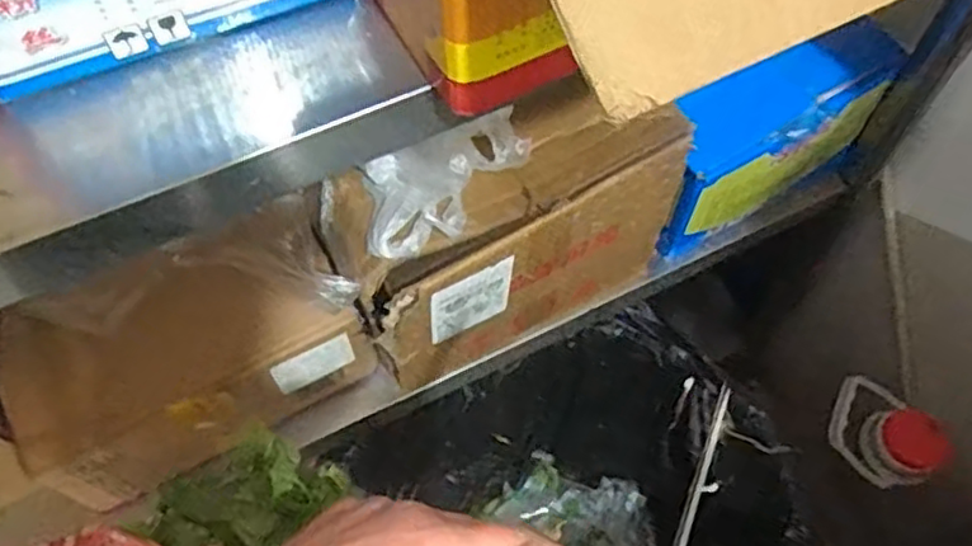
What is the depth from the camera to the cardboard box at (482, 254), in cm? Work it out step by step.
Opposite edges: (356, 299), (692, 136)
Real size parallel to the image plane ≈ 36.3 cm
Size in the image = √((692 - 356)² + (299 - 136)²) = 373 px
Focal length ≈ 780 px
Depth = focal length · real size / size in the image = 780 · 36.3 / 373 = 75.9 cm
